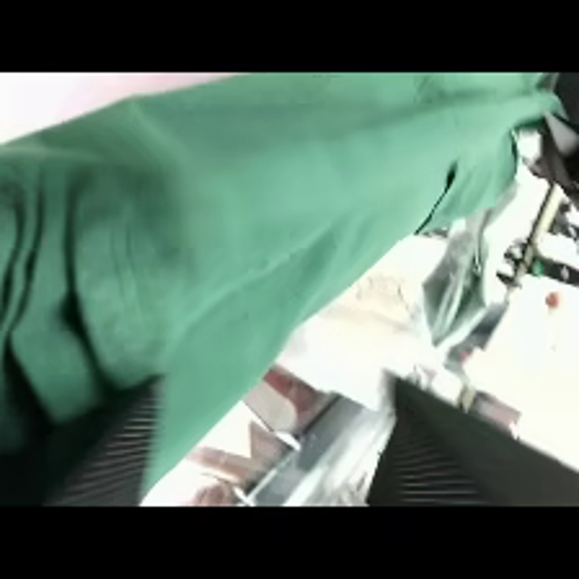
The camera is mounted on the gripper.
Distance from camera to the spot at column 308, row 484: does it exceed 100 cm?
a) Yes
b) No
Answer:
b)
